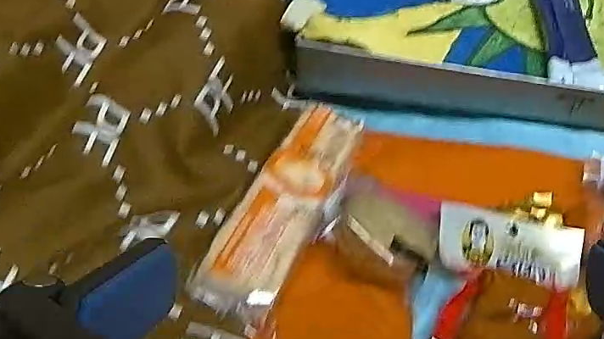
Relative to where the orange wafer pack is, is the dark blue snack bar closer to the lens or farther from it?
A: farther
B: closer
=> A
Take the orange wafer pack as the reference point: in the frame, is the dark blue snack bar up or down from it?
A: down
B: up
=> B
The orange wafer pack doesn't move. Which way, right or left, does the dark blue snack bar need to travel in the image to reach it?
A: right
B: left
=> B
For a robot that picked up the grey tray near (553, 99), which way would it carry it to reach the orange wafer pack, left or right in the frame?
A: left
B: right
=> A
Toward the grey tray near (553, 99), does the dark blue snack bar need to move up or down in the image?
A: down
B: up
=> A
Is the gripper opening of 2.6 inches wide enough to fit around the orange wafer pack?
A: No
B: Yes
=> B
